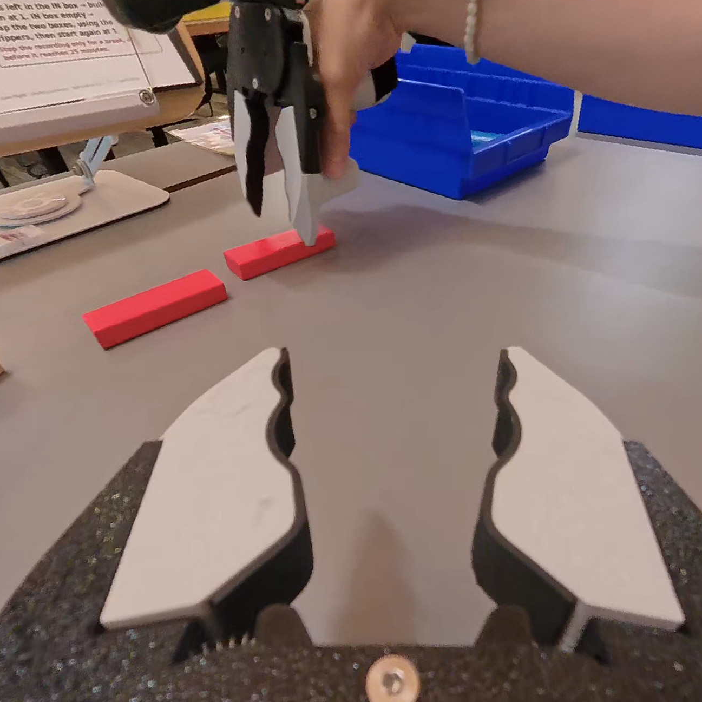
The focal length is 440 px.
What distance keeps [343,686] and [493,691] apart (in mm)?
17

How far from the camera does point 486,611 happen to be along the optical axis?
15.6 centimetres

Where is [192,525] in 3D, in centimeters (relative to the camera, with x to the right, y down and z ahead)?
(-2.5, 2.9, 7.3)

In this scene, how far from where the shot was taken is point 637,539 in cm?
6.2

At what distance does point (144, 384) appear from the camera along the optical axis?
281 mm

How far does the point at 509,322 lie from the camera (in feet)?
0.979

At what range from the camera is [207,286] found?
1.110 ft

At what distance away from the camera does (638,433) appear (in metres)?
0.212

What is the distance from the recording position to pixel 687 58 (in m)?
0.223

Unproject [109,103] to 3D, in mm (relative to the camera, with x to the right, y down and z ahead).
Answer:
(-192, -198, 400)

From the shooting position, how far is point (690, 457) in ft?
0.648

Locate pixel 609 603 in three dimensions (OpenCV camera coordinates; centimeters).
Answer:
(3.6, 3.5, 5.4)

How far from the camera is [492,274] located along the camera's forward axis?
35.0 centimetres
